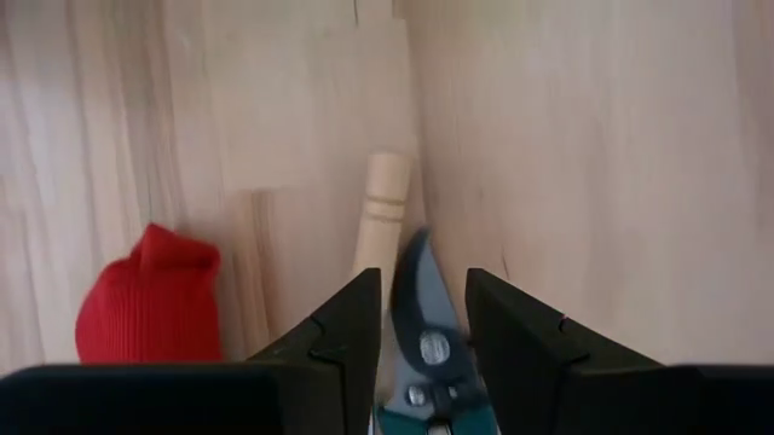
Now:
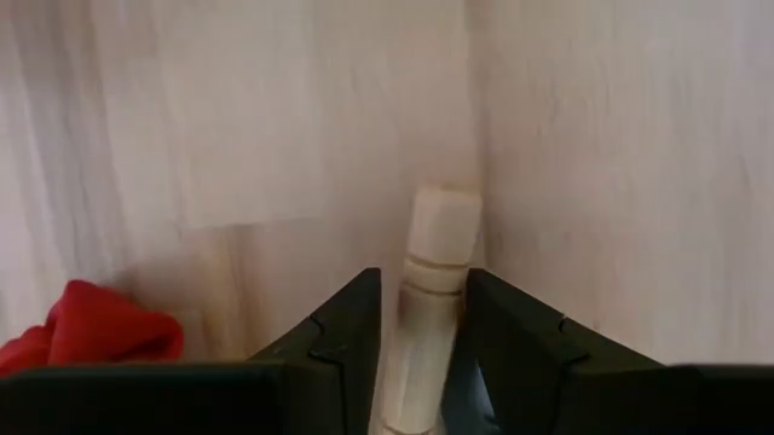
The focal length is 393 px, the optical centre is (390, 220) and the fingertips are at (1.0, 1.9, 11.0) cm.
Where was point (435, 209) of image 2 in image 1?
[383, 163]
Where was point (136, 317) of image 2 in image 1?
[189, 247]
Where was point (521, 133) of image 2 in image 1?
[446, 121]
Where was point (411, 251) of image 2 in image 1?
[367, 193]
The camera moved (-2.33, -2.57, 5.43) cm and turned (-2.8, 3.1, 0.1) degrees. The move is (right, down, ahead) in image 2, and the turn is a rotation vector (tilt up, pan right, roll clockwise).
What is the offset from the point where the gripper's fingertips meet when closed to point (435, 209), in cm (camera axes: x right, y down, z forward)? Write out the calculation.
Same point in image 1: (383, 163)
Lens distortion: small
Corrected for the turn = (383, 163) rotated by (2.8, -3.1, -0.1) degrees = (361, 143)
Parallax in x = 361 - 435 = -74 px
Pixels from centre = 361 - 390 = -29 px
Depth = (focal length * move right - pixels from centre * move ahead) / parallax = (393 * (-2.33) - (-29) * 5.43) / (-74) = (-915.69 - (-157.47)) / (-74) = -758.22 / (-74) = 10.2 cm
Right of the camera = (x - centre x) * depth / focal length = (435 - 390) * 10.2 / 393 = 1.2 cm
Down from the camera = (y - centre y) * depth / focal length = (209 - 220) * 10.2 / 393 = -0.3 cm
Offset = (right, down, depth) - fingertips = (1.2, -0.3, 10.2) - (1.0, 1.9, 11.0) = (0.2, -2.2, -0.8) cm
If I closed now, would that point be between the fingertips? no
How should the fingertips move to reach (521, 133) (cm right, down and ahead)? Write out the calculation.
Same point in image 1: (446, 121)
Lens distortion: small
Corrected for the turn = (446, 121) rotated by (2.8, -3.1, -0.1) degrees = (425, 101)
Parallax in x = 425 - 521 = -96 px
Pixels from centre = 425 - 390 = 35 px
Depth = (focal length * move right - pixels from centre * move ahead) / parallax = (393 * (-2.33) - 35 * 5.43) / (-96) = (-915.69 - 190.05) / (-96) = -1105.74 / (-96) = 11.5 cm
Right of the camera = (x - centre x) * depth / focal length = (521 - 390) * 11.5 / 393 = 3.8 cm
Down from the camera = (y - centre y) * depth / focal length = (133 - 220) * 11.5 / 393 = -2.5 cm
Offset = (right, down, depth) - fingertips = (3.8, -2.5, 11.5) - (1.0, 1.9, 11.0) = (2.8, -4.4, 0.5) cm
If I closed now, would that point be between the fingertips? no
